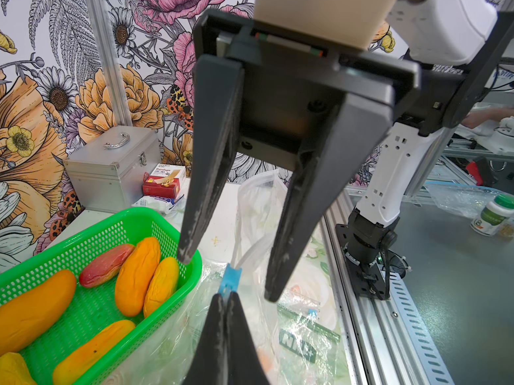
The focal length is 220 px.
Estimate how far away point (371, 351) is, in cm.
40.2
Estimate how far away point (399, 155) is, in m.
0.37
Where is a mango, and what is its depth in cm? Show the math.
Location: (20, 321)
Endpoints: (12, 299), (36, 338)
Size in the image = √((36 - 12)² + (338 - 299)²) = 46 px
Physical size ≈ 7.5 cm
Depth = focal length · physical size / size in the image = 220 · 7.5 / 46 = 35.9 cm
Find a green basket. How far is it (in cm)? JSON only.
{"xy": [64, 334], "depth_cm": 40.8}
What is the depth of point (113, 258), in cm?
48.7
